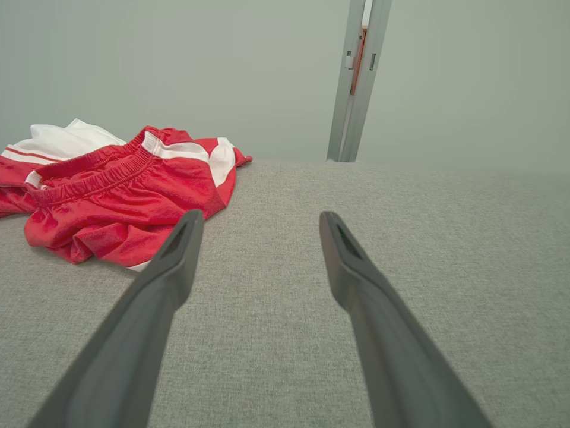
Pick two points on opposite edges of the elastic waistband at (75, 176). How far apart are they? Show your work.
Actual size ~ 12.3 cm
Opposite edges: (30, 194), (146, 150)
Size in the image = sqrt((146 - 30)**2 + (194 - 150)**2) = 124 px
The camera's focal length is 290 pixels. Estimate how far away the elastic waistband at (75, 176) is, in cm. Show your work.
Distance = focal length * actual size / size in the image = 290 * 12.3 / 124 = 28.8 cm
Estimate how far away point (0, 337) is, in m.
0.200
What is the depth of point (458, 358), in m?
0.189
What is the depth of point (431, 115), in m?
0.699
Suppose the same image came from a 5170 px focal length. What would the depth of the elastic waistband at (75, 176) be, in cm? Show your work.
Distance = focal length * actual size / size in the image = 5170 * 12.3 / 124 = 512.8 cm
